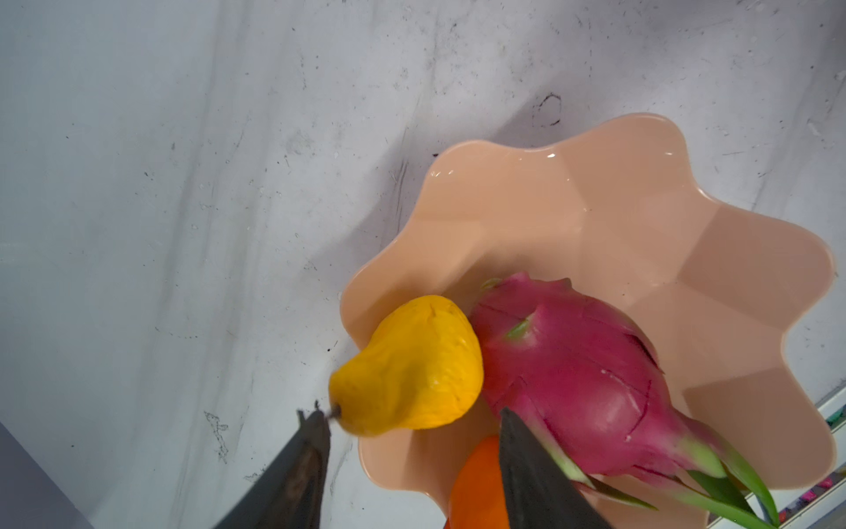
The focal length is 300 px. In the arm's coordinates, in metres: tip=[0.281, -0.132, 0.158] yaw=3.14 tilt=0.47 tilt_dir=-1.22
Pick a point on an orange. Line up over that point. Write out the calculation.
Orange: at (477, 498)
Going straight down, the gripper lands at: (428, 380)
Gap right in the picture ~ 0.022 m
Gap up in the picture ~ -0.061 m
Picture right, in the arm's axes = (cos(yaw), sin(yaw)) = (cos(3.14), sin(3.14)) = (-1.000, 0.002)
Picture up, in the arm's axes = (-sin(yaw), cos(yaw)) = (-0.002, -1.000)
Move = gap right * picture right + gap up * picture up = 0.022 * (-1.000, 0.002) + (-0.061) * (-0.002, -1.000) = (-0.022, 0.061) m
Target = tip + move = (0.281, -0.132) + (-0.022, 0.061) = (0.259, -0.071) m
Length of the move = sqrt((-0.022)**2 + 0.061**2) = 0.065 m
Lined up before the move (within 0.02 m)? 0.065 >= 0.02, so no
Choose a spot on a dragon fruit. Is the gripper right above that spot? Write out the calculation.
Dragon fruit: at (574, 373)
Going straight down, the gripper lands at: (428, 380)
Gap right in the picture ~ 0.066 m
Gap up in the picture ~ 0.001 m
Picture right, in the arm's axes = (cos(yaw), sin(yaw)) = (cos(3.14), sin(3.14)) = (-1.000, 0.002)
Picture up, in the arm's axes = (-sin(yaw), cos(yaw)) = (-0.002, -1.000)
Move = gap right * picture right + gap up * picture up = 0.066 * (-1.000, 0.002) + 0.001 * (-0.002, -1.000) = (-0.066, -0.001) m
Target = tip + move = (0.281, -0.132) + (-0.066, -0.001) = (0.215, -0.133) m
Length of the move = sqrt((-0.066)**2 + (-0.001)**2) = 0.066 m
Lined up (within 0.02 m)? 0.066 >= 0.02, so no
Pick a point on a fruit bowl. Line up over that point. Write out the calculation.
Fruit bowl: at (595, 210)
Going straight down, the gripper lands at: (428, 380)
Gap right in the picture ~ 0.097 m
Gap up in the picture ~ 0.078 m
Picture right, in the arm's axes = (cos(yaw), sin(yaw)) = (cos(3.14), sin(3.14)) = (-1.000, 0.002)
Picture up, in the arm's axes = (-sin(yaw), cos(yaw)) = (-0.002, -1.000)
Move = gap right * picture right + gap up * picture up = 0.097 * (-1.000, 0.002) + 0.078 * (-0.002, -1.000) = (-0.097, -0.078) m
Target = tip + move = (0.281, -0.132) + (-0.097, -0.078) = (0.184, -0.210) m
Length of the move = sqrt((-0.097)**2 + (-0.078)**2) = 0.124 m
Lined up before the move (within 0.02 m)? 0.124 >= 0.02, so no
